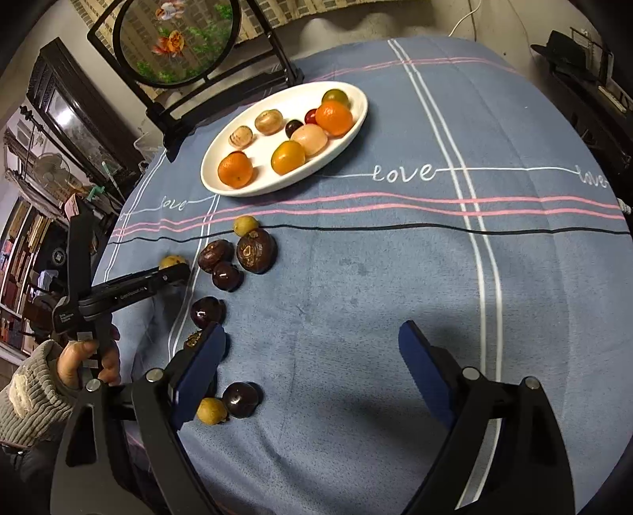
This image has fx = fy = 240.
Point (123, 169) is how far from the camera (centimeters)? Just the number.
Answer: 121.1
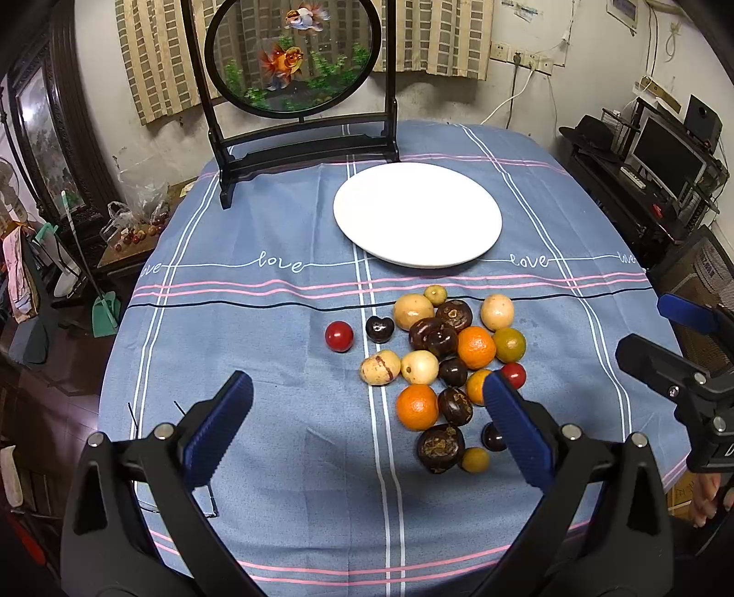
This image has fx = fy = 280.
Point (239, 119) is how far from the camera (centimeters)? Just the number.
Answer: 95.5
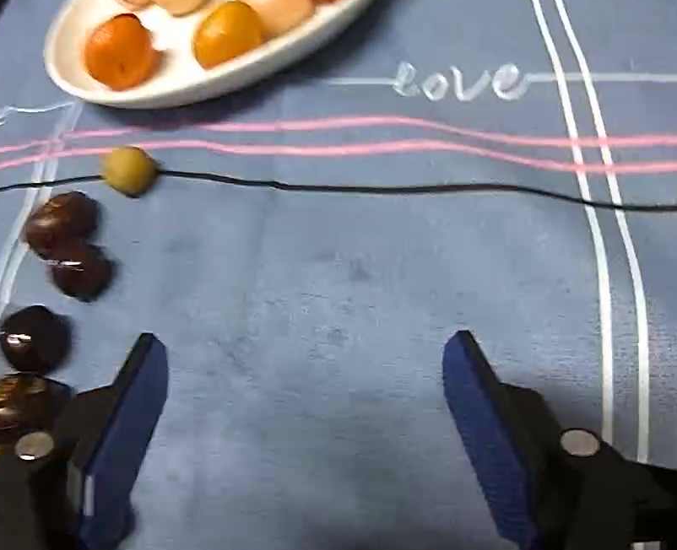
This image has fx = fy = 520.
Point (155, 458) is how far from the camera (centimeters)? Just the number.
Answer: 19.1
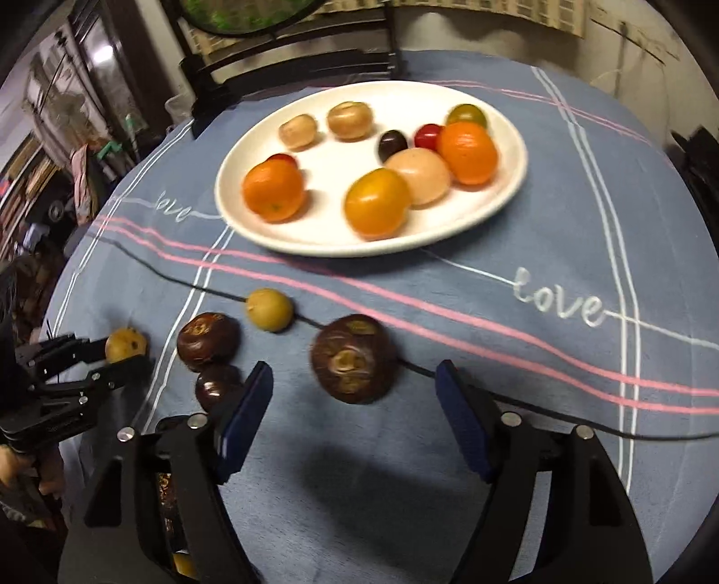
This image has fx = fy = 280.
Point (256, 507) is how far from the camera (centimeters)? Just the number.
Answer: 11.1
